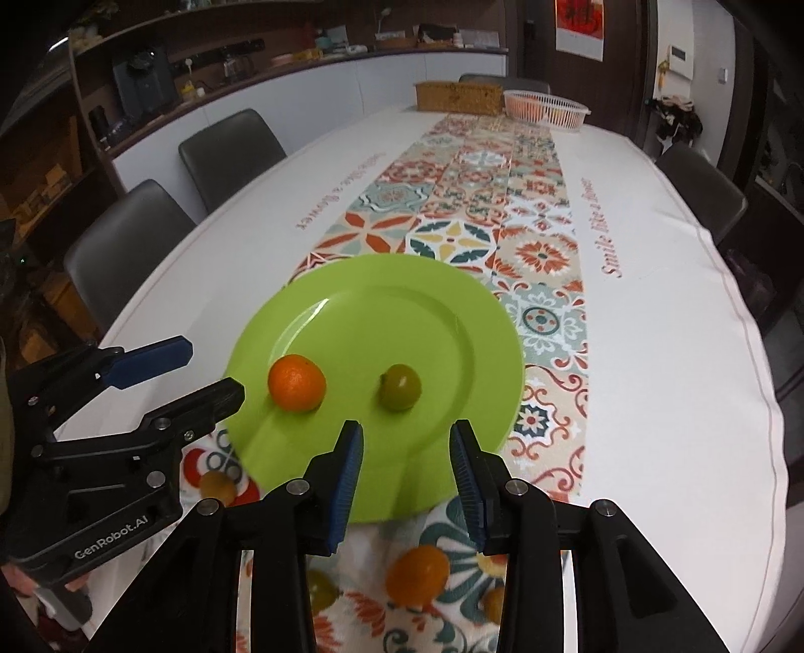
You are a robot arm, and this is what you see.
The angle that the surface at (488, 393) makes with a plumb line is 74°.
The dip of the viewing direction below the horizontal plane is 50°.
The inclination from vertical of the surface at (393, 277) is 71°.
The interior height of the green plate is 16 mm.
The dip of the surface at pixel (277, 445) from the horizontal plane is 21°.
